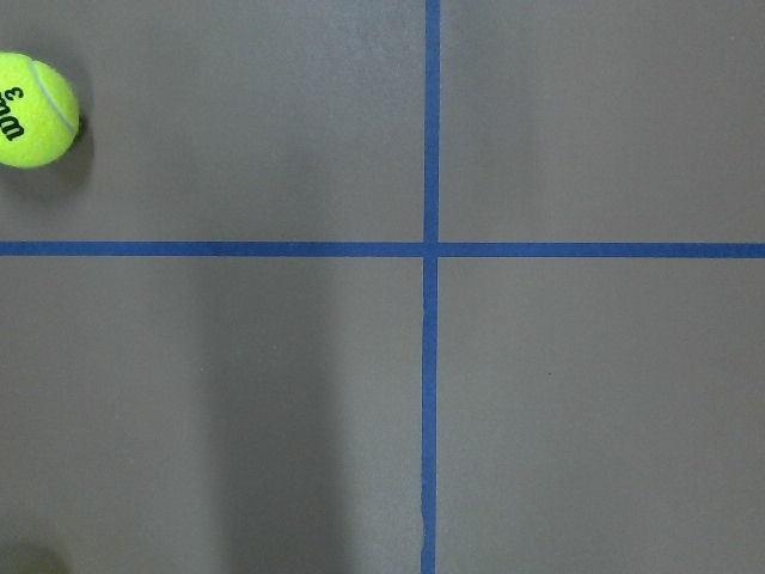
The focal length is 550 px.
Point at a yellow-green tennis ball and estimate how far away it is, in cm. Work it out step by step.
Pixel: (38, 102)
Edges: (39, 61), (39, 165)
Span in the image = 165 - 61 = 104 px
Actual span ≈ 6.2 cm
Depth = focal length × actual span / span in the image = 550 × 6.2 / 104 = 32.8 cm
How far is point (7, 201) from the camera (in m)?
0.381
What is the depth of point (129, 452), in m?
0.382
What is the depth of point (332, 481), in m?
0.380
